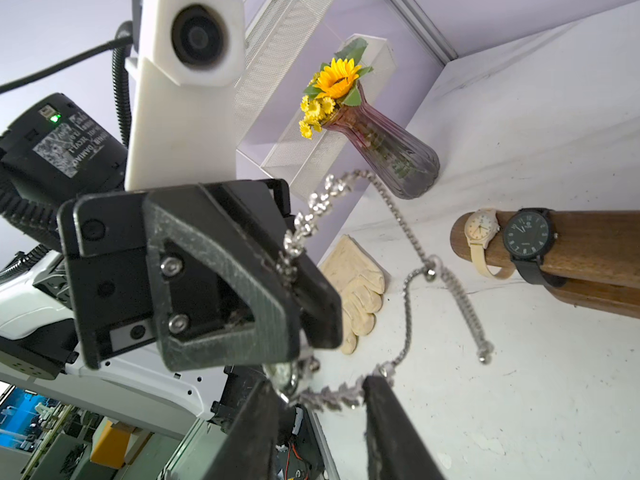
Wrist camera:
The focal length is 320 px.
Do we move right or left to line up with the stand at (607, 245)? right
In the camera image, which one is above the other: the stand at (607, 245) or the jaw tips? the stand at (607, 245)
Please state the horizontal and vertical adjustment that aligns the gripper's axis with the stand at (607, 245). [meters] 0.208 right, 0.035 down
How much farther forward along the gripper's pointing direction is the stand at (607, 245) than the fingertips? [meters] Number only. 0.136
